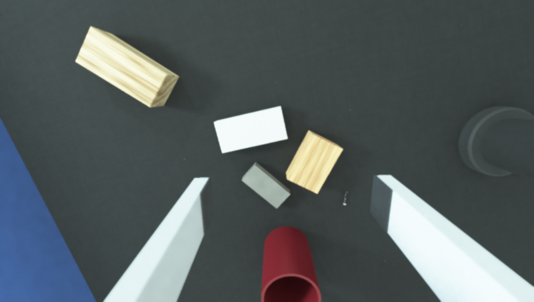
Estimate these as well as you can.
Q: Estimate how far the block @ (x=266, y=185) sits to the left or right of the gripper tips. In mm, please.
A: The off-center distance of the block @ (x=266, y=185) from the gripper centerline is 13 mm left.
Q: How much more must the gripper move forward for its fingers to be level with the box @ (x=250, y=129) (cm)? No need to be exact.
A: Moving straight along its axis, the tool tip reaches the level of the box @ (x=250, y=129) after 22 cm.
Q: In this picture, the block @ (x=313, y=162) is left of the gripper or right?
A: To center on the block @ (x=313, y=162), the arm must translate right.
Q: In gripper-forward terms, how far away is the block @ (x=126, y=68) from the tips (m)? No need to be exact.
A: Projected onto the approach axis, the distance from the fingertips to the block @ (x=126, y=68) comes to 0.20 m.
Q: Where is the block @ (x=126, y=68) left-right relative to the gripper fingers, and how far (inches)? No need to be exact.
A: I need to move sideways to line up with the block @ (x=126, y=68), and the move is 7 in left.
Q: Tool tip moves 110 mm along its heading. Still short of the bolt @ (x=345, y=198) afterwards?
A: Yep.
